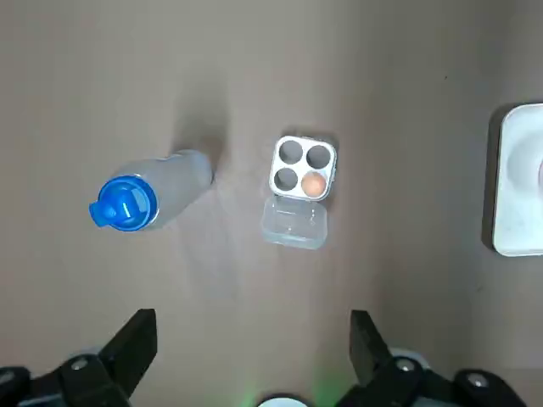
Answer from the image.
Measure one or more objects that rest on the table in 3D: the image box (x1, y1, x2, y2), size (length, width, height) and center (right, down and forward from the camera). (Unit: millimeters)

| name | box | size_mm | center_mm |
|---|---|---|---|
| clear bottle with blue cap | [89, 150, 213, 231] | [77, 75, 258] | [-145, -32, 475] |
| egg carton | [269, 136, 337, 201] | [107, 103, 33] | [54, -62, 573] |

